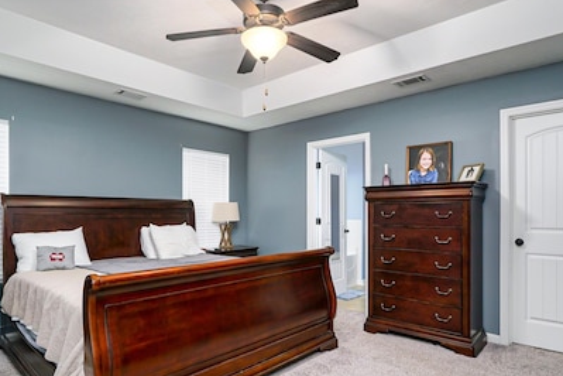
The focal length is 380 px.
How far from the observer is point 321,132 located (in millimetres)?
5115

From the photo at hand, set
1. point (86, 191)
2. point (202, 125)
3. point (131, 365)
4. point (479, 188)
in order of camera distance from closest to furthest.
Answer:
1. point (131, 365)
2. point (479, 188)
3. point (86, 191)
4. point (202, 125)

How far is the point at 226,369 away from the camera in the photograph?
8.00ft

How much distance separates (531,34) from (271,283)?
2697 millimetres

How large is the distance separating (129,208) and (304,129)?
2.51 m

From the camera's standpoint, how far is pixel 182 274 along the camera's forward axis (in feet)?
7.27

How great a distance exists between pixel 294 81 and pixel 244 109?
2.92 ft

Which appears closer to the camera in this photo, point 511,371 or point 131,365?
point 131,365

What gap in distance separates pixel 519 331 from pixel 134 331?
3.35 metres

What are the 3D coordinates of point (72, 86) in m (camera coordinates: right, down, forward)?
(-2.15, -1.03, 3.97)

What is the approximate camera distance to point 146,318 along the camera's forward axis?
6.79ft

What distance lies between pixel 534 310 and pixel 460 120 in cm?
190

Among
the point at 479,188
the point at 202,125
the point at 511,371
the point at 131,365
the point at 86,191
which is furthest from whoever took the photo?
the point at 202,125

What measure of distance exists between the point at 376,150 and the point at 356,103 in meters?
0.61

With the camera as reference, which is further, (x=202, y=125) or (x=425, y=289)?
(x=202, y=125)

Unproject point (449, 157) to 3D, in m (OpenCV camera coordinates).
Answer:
(1.71, -0.30, 3.87)

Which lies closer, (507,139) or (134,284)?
(134,284)

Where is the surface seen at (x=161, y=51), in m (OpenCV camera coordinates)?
(-1.21, -1.36, 3.90)

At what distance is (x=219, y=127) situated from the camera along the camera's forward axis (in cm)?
567

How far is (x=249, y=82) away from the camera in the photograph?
16.0 feet

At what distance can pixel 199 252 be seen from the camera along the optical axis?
4.56 metres

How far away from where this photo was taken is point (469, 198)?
324 centimetres

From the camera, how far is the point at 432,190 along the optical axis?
11.2 feet
